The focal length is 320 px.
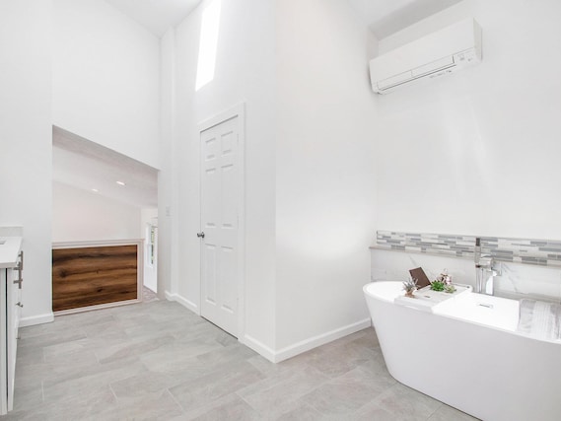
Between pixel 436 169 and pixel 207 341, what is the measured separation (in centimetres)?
256

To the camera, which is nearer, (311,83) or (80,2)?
(311,83)

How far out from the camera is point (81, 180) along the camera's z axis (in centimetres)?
673

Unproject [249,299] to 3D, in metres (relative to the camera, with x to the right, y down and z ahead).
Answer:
(-0.26, 0.75, 2.70)

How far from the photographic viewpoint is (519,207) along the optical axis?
8.05ft

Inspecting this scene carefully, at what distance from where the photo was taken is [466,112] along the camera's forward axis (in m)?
2.72

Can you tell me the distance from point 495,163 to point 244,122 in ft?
6.76

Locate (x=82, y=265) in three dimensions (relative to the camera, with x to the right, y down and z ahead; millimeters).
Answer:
(-2535, 705, 4061)

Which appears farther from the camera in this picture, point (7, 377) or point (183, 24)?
point (183, 24)

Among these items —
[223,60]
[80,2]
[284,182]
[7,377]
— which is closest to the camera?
[7,377]

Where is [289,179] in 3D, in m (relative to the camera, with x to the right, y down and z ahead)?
(0.07, -0.24, 2.52)

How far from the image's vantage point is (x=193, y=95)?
3.62 metres

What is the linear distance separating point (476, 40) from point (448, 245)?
5.43 ft

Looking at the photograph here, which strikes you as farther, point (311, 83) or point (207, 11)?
point (207, 11)

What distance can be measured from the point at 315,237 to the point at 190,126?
6.63ft

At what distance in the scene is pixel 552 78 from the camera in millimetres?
2312

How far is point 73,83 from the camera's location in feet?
11.7

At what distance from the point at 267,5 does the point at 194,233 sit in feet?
7.59

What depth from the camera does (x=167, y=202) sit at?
4.07m

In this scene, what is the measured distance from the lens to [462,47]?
256 centimetres

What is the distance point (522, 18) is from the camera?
2439 millimetres

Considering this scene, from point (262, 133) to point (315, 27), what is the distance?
106 centimetres

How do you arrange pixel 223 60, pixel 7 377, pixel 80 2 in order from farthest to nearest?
1. pixel 80 2
2. pixel 223 60
3. pixel 7 377
